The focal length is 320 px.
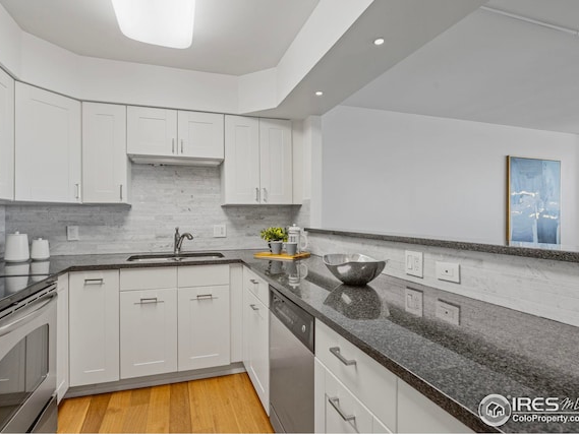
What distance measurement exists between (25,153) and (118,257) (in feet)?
3.11

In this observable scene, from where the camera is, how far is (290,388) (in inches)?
58.0

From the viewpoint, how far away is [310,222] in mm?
2837

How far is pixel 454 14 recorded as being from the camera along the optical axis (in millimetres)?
1453

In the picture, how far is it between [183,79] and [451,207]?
10.8 feet

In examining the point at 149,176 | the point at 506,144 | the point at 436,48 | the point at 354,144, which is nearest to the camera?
the point at 436,48

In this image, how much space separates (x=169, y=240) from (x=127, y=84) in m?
1.33

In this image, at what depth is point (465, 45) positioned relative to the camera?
2.30 meters

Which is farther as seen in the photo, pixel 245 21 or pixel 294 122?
pixel 294 122

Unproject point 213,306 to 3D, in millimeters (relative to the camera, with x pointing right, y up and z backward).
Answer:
(-576, -672, -2376)

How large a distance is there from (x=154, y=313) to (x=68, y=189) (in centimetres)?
113

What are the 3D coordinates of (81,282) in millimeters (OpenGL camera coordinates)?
(-1388, -435, -2080)

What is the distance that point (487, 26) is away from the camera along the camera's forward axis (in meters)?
2.10

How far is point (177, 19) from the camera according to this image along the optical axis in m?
1.57

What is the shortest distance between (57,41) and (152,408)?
2586 millimetres

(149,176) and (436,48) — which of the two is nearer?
(436,48)

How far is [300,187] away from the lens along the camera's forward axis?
2.95 meters

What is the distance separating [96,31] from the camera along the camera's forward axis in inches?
81.9

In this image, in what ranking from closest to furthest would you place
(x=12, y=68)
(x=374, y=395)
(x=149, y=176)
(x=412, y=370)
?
(x=412, y=370) → (x=374, y=395) → (x=12, y=68) → (x=149, y=176)

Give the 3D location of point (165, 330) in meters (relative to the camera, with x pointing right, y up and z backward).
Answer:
(-0.89, -0.82, -2.26)

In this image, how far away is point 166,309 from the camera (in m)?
2.26

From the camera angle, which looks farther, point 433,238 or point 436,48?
point 436,48

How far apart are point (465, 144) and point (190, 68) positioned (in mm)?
3354
